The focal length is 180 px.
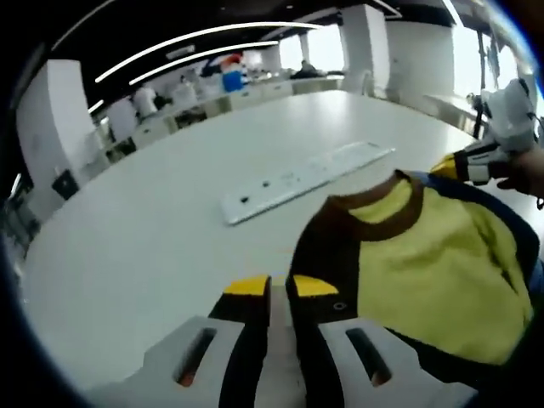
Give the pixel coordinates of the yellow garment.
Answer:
(433, 263)

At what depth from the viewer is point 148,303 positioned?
110 millimetres

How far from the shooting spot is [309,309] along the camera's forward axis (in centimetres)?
7.4

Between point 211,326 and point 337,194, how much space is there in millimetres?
171

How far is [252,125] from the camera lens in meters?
0.433

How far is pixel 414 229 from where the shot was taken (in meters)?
0.131

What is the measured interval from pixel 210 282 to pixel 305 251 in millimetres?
81

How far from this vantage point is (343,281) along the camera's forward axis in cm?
11.1

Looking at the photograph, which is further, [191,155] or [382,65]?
[382,65]

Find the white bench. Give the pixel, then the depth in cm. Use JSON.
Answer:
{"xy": [153, 246], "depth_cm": 16.3}

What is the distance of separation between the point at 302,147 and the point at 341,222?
0.182 metres

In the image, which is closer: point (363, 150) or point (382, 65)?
point (363, 150)

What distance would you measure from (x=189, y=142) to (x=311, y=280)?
1.514 feet

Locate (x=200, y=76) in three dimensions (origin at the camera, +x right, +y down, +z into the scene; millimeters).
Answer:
(-2345, -3693, 4079)

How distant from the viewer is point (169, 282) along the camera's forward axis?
129mm

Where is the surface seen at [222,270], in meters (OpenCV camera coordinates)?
(-0.047, 0.059, 0.137)

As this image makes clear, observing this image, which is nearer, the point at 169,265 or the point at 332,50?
the point at 169,265

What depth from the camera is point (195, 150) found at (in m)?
0.367

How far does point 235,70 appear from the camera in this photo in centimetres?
169.9

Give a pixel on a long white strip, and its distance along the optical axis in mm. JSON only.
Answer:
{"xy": [306, 178], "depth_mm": 219}
